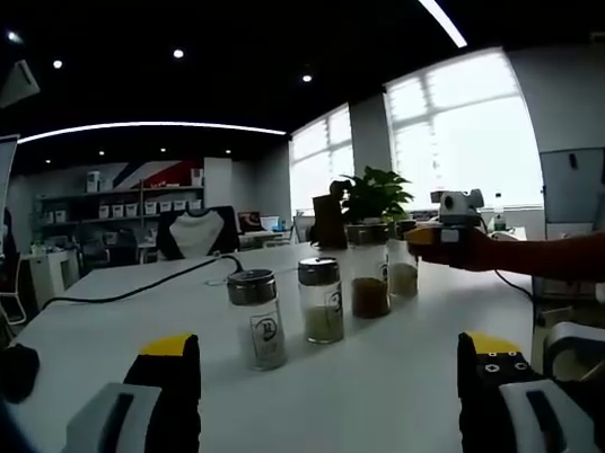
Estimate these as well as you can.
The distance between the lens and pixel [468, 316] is 22.4 cm.
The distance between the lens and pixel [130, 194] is 397.4 cm.
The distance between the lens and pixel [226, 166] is 522.0 cm.
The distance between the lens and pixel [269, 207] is 519.3 cm.
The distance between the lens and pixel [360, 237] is 28.2 cm.
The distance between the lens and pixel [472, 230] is 32.7 cm.
